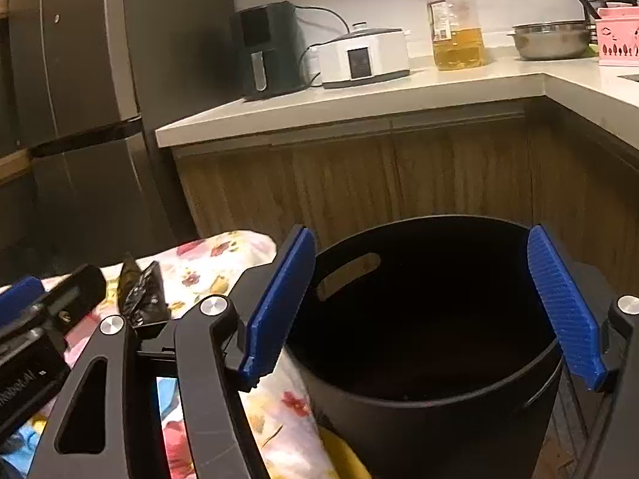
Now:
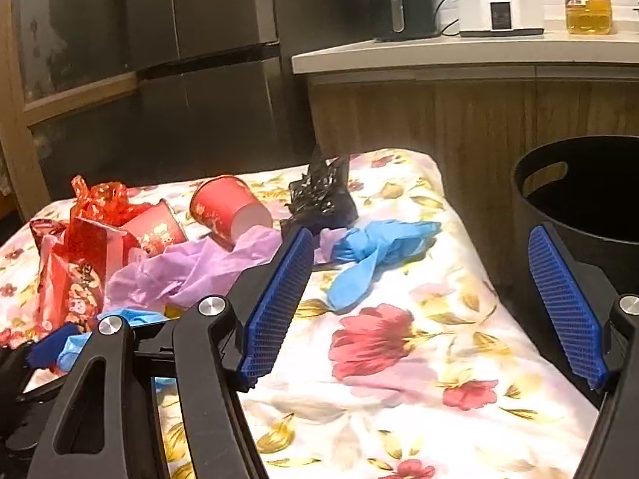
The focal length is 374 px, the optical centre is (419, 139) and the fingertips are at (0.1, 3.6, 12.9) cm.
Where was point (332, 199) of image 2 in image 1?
[142, 310]
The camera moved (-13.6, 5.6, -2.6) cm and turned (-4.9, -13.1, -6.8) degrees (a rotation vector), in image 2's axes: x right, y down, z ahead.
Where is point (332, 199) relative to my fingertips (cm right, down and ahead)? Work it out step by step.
In image 1: (142, 310)
Lens distortion: too large to triangulate
Depth: about 36.1 cm
Right of the camera: about -8.6 cm
Down from the camera: about 6.0 cm
Offset = (right, down, depth) - fingertips = (-8.6, 6.0, 36.1) - (0.1, 3.6, 12.9) = (-8.7, 2.4, 23.2) cm
If I closed now, would that point be between the fingertips? no
